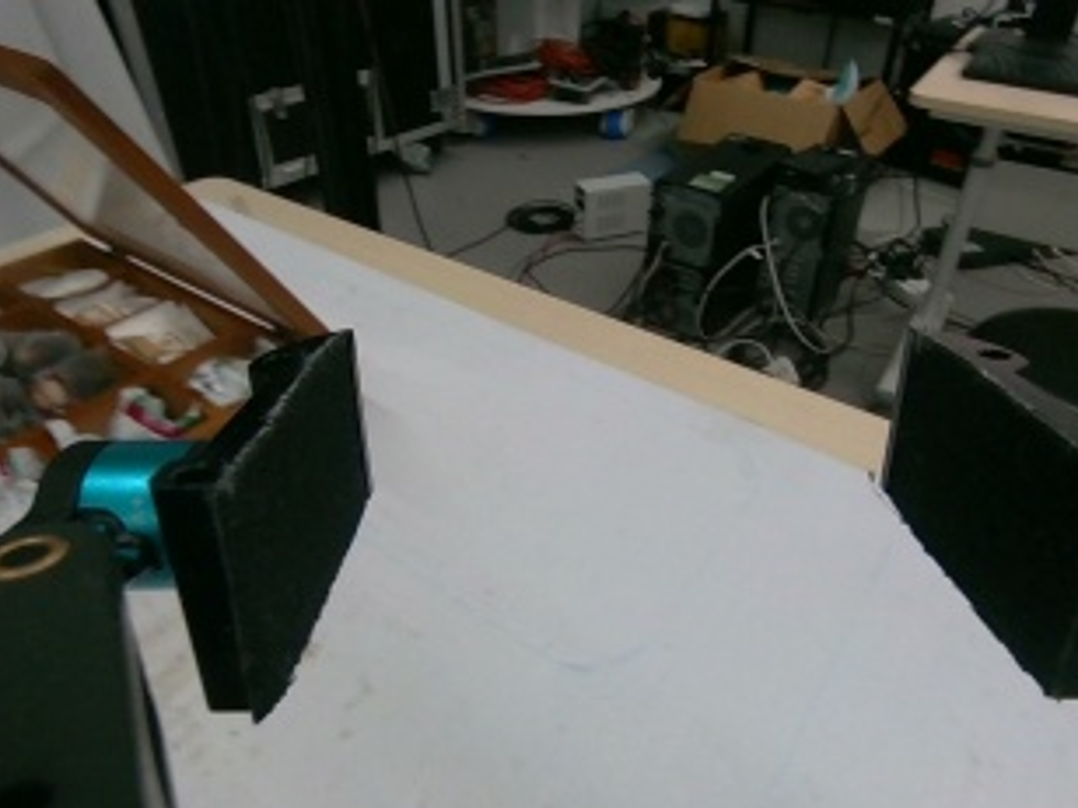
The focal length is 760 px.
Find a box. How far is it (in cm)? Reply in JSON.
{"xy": [754, 96], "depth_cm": 238.6}
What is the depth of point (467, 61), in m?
2.71
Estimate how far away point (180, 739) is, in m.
0.30
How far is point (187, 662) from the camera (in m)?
0.33
